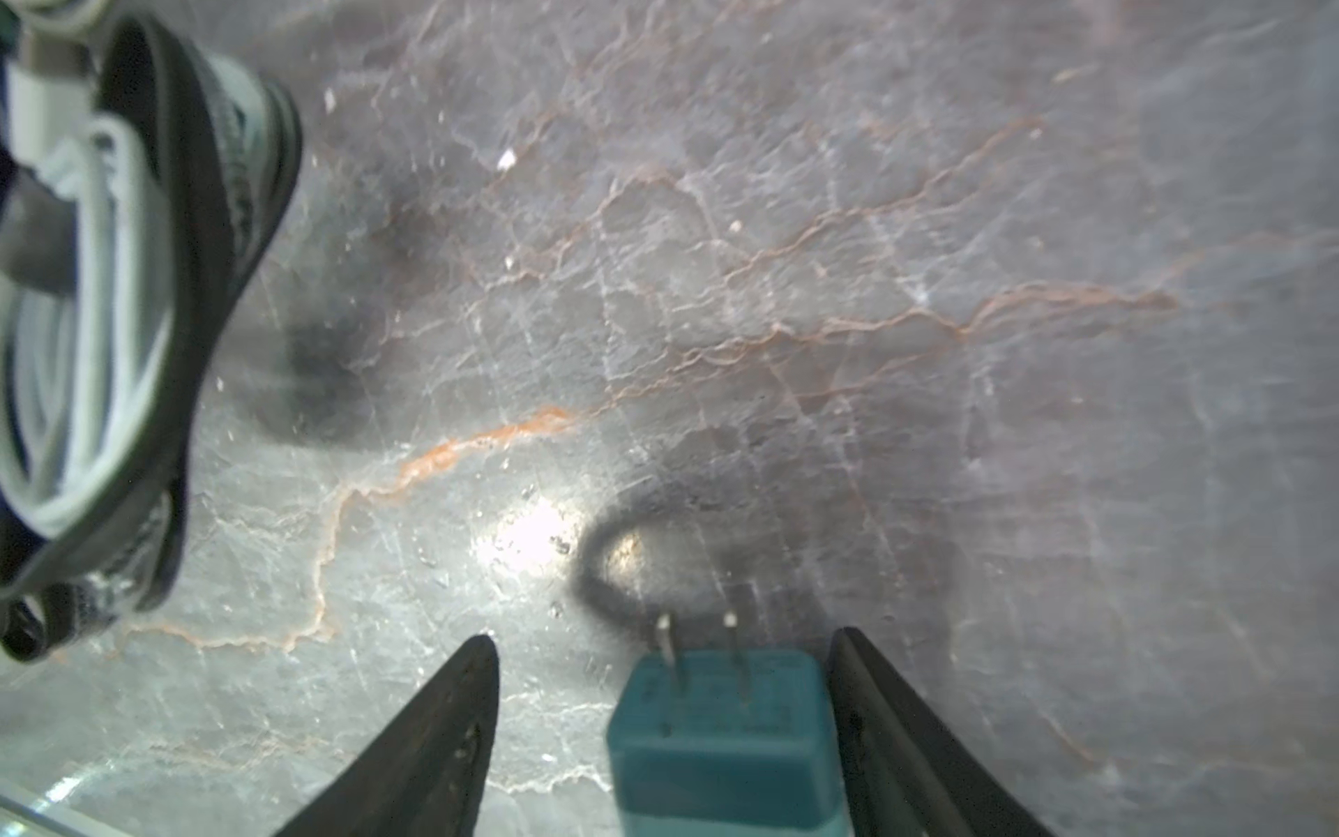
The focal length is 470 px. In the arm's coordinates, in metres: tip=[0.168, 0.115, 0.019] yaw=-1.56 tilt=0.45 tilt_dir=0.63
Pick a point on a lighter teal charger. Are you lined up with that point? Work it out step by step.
Lighter teal charger: pixel (722, 730)
Going straight down, the gripper lands at: (677, 634)
Gap right in the picture ≈ 0.013 m
Gap up in the picture ≈ -0.003 m
Picture right, in the arm's axes = (cos(yaw), sin(yaw)) = (cos(-1.56), sin(-1.56)) = (0.011, -1.000)
Picture up, in the arm's axes = (-sin(yaw), cos(yaw)) = (1.000, 0.011)
Move = gap right × picture right + gap up × picture up = 0.013 × (0.011, -1.000) + (-0.003) × (1.000, 0.011) = (-0.003, -0.013) m
Goal = tip + move = (0.168, 0.115) + (-0.003, -0.013) = (0.165, 0.102) m
Distance to move = √((-0.003)² + (-0.013)²) = 0.013 m
Lined up (within 0.02 m)? 0.013 < 0.02, so yes
